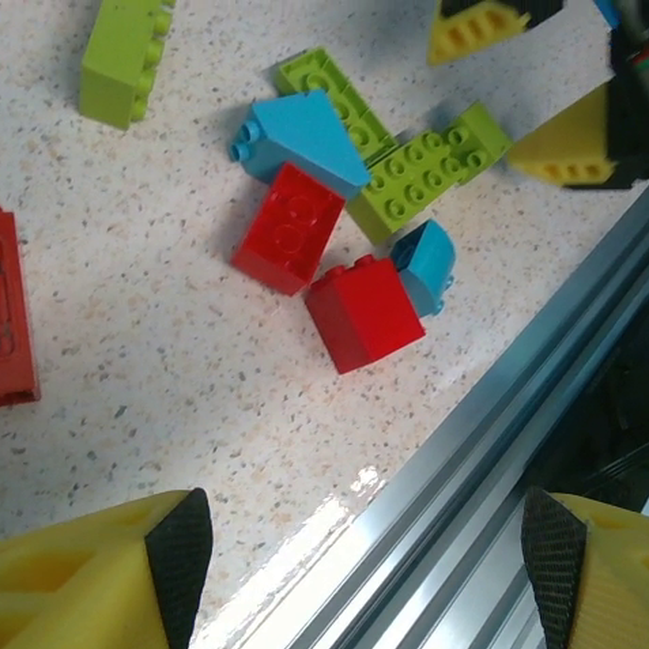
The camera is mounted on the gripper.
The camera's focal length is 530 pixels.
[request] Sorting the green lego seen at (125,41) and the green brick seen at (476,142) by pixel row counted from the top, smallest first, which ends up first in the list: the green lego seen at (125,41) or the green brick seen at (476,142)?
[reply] the green lego
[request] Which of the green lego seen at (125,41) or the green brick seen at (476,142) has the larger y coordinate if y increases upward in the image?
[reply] the green lego
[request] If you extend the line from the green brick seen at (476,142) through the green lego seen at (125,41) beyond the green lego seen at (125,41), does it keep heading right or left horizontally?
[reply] left
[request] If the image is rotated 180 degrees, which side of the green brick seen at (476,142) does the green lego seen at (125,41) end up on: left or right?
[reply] right
